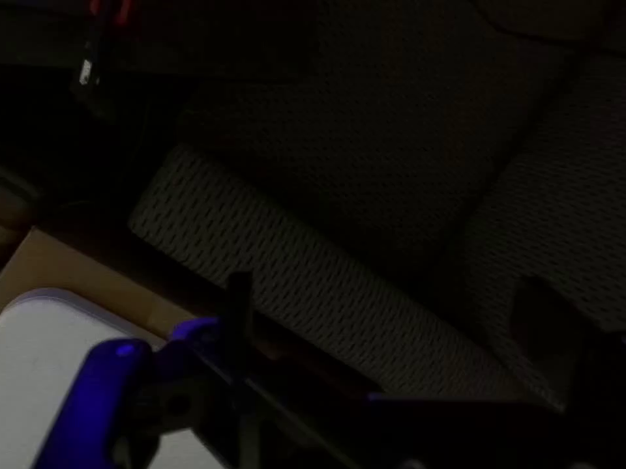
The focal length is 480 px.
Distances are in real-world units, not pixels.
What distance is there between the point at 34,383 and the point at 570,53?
2.876ft

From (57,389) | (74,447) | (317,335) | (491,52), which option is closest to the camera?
(74,447)

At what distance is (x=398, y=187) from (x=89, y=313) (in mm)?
475

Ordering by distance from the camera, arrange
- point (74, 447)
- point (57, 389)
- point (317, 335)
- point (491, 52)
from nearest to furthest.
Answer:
point (74, 447)
point (57, 389)
point (317, 335)
point (491, 52)

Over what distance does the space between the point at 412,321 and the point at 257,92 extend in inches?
14.99

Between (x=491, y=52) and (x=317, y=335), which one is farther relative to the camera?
(x=491, y=52)

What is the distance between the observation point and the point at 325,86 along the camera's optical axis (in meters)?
0.683

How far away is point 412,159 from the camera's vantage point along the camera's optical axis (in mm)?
746

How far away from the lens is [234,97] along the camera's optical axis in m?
0.650

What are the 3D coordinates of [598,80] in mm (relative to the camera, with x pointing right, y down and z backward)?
(424, -229, -725)

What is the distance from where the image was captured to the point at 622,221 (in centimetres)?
64.3

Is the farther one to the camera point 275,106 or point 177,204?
point 275,106

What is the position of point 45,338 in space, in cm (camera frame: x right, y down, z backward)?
(-26.8, 10.4, -47.2)

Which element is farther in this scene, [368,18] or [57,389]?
[368,18]

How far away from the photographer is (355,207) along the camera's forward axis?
0.736 meters

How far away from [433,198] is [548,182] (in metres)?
0.168

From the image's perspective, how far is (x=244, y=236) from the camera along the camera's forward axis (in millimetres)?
581

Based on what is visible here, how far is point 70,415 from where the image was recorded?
0.281ft

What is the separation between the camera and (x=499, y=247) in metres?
0.755

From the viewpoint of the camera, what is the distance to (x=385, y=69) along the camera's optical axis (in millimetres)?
706

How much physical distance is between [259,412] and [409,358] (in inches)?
24.07

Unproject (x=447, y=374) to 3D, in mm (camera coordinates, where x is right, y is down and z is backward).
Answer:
(193, 201, -691)

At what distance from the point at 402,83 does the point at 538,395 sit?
50.0cm
